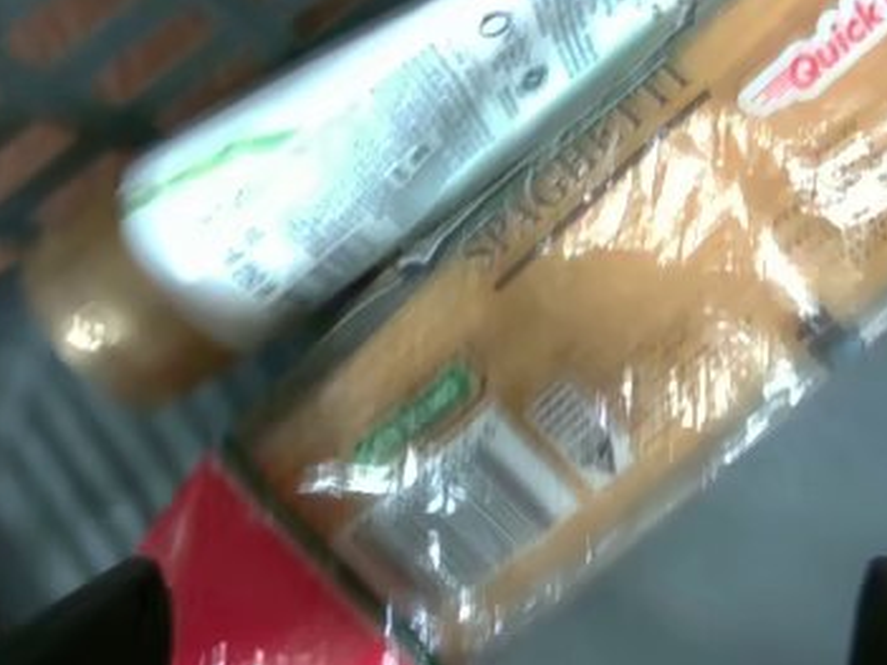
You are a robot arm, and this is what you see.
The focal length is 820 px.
### Report the depth value at the long packet near (592, 337).
around 0.16 m

### Left or right: where is the long packet near (592, 337) relative to the jaws?
right

